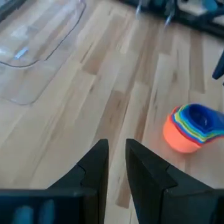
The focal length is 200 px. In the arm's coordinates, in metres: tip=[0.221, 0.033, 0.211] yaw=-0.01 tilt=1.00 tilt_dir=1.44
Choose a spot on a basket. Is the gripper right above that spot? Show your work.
Basket: at (19, 46)
Going straight down, the gripper lands at: (79, 220)
Gap right in the picture ≈ -0.165 m
Gap up in the picture ≈ 0.352 m
Picture right, in the arm's axes = (cos(yaw), sin(yaw)) = (cos(-0.01), sin(-0.01)) = (1.000, -0.010)
Picture up, in the arm's axes = (-sin(yaw), cos(yaw)) = (0.010, 1.000)
Move = gap right × picture right + gap up × picture up = -0.165 × (1.000, -0.010) + 0.352 × (0.010, 1.000) = (-0.161, 0.354) m
Target = tip + move = (0.221, 0.033) + (-0.161, 0.354) = (0.060, 0.387) m
Distance to move = √((-0.161)² + 0.354²) = 0.389 m
Lined up (within 0.02 m)? 0.389 ≥ 0.02, so no
